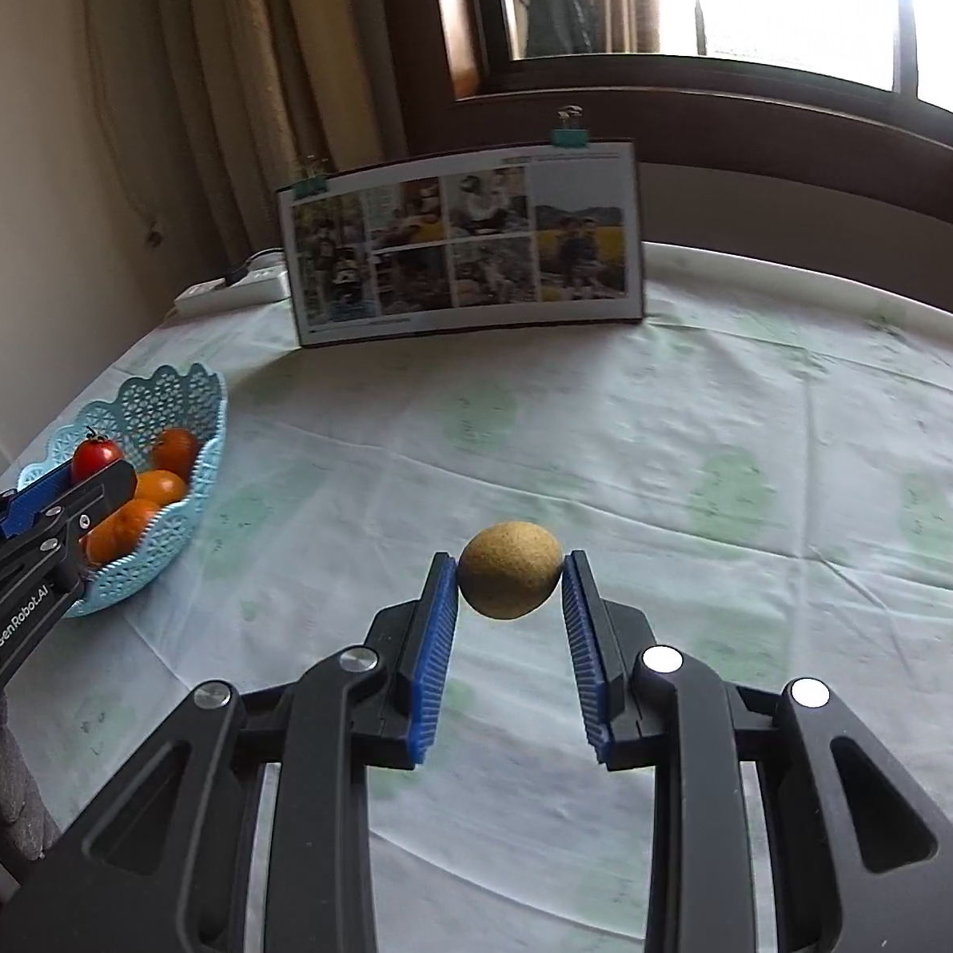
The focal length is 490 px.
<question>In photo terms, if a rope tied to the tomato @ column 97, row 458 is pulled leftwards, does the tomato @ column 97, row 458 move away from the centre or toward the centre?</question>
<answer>away from the centre</answer>
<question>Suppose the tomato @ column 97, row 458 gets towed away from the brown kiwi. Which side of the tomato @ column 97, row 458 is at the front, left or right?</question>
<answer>left</answer>
